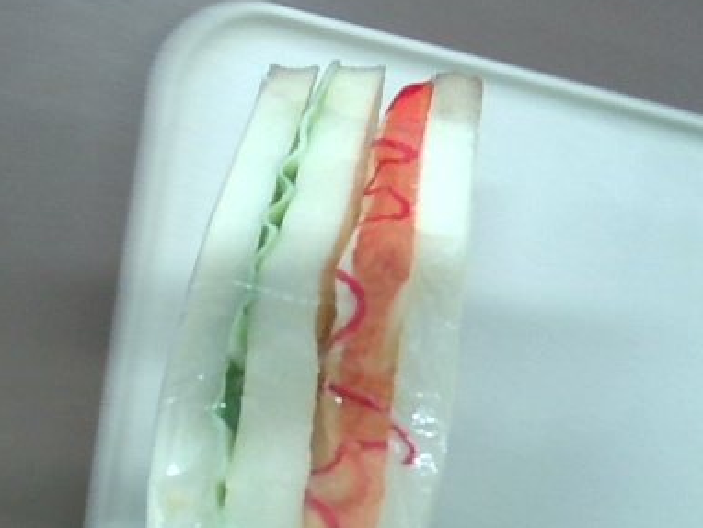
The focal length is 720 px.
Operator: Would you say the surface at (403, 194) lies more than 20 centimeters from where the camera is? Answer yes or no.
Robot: No.
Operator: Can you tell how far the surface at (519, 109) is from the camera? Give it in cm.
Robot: About 27.0 centimeters from the camera.
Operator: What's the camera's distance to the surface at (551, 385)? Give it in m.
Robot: It's roughly 0.288 meters from the lens.
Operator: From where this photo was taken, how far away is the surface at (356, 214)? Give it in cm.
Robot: That's 14.0 centimeters.
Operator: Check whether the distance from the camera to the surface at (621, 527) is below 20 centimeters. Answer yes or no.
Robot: No.
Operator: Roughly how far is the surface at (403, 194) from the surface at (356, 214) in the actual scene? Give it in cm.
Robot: Around 1.0 centimeters.
